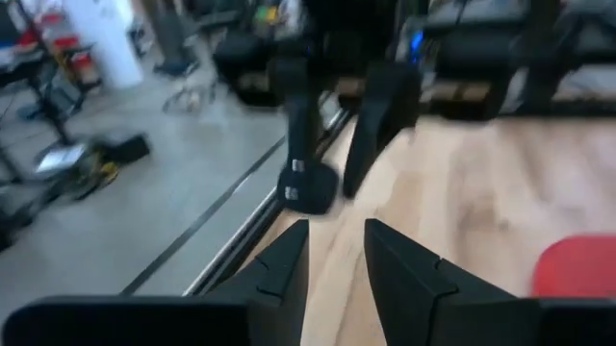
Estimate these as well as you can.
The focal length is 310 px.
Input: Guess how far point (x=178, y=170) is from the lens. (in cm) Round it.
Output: roughly 247cm
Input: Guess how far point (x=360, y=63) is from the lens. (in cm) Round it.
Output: roughly 19cm
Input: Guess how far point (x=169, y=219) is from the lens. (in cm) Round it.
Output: roughly 192cm
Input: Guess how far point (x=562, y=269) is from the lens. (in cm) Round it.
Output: roughly 26cm
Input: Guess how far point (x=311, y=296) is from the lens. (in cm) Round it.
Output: roughly 31cm
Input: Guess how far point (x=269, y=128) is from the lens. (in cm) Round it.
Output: roughly 296cm
